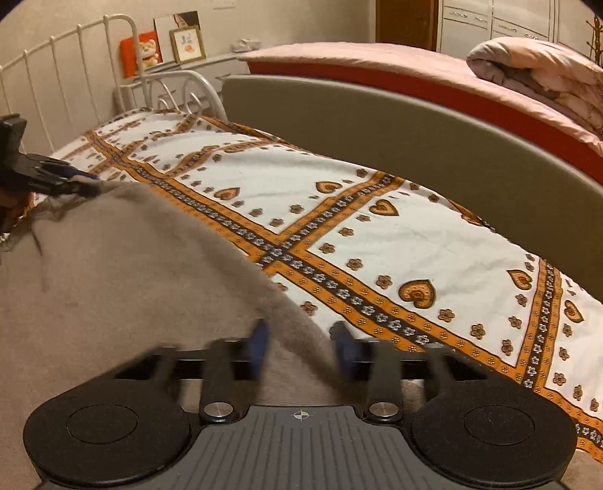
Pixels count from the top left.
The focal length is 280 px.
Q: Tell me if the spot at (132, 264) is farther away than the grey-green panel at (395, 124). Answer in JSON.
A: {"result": false}
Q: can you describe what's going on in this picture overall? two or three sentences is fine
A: it's a bedroom seen from just above a bed, with a plain grey-brown cloth lying over a white sheet that has orange and dark bands, hearts and little flowers. a black gripper is open at the bottom of the view, and another dark gripper-like device is at the left edge by the cloth. behind the bed there's a grey-green panel, pink bedding and white furniture.
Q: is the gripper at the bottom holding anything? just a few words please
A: nothing gripped, fingers open over the cloth
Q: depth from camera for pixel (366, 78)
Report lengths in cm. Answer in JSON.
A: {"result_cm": 72.0}
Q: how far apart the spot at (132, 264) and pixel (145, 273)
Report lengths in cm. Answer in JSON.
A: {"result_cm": 2.0}
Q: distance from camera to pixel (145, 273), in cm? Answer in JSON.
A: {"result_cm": 19.3}
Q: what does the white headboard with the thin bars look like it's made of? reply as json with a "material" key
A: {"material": "metal"}
